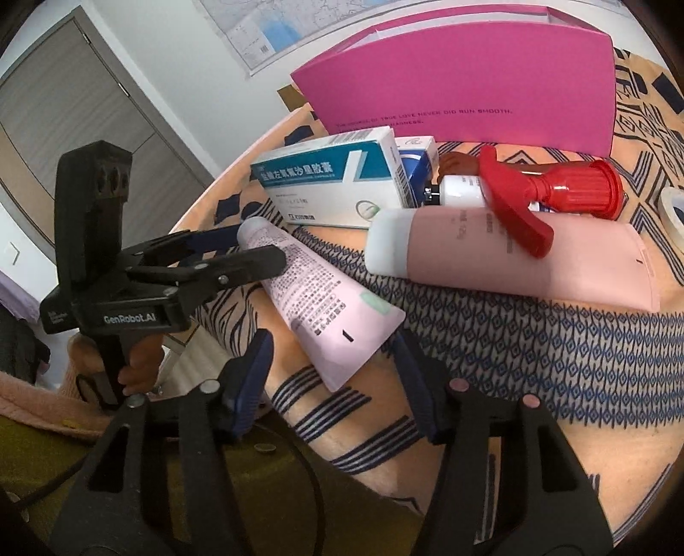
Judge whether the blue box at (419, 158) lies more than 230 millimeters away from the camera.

no

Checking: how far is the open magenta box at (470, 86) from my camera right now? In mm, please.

about 141 millimeters

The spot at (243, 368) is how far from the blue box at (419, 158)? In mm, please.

about 162 millimeters

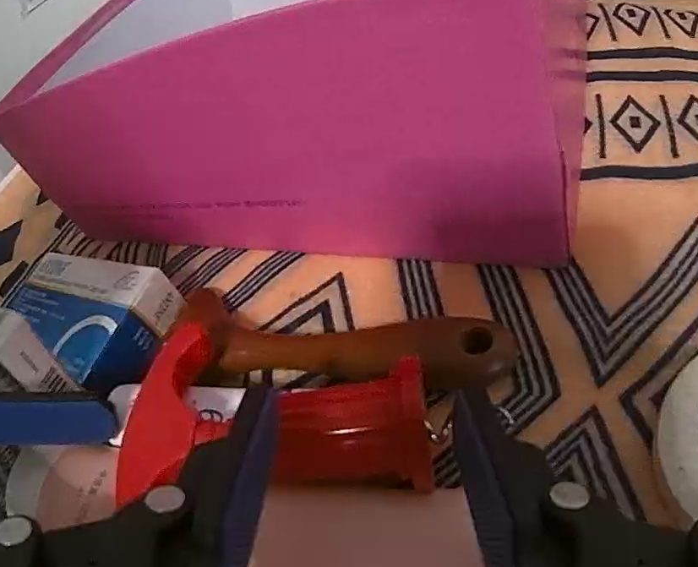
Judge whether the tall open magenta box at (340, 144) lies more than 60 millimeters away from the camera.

yes

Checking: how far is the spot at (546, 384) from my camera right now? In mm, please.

about 143 millimeters

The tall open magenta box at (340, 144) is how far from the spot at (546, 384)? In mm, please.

about 96 millimeters

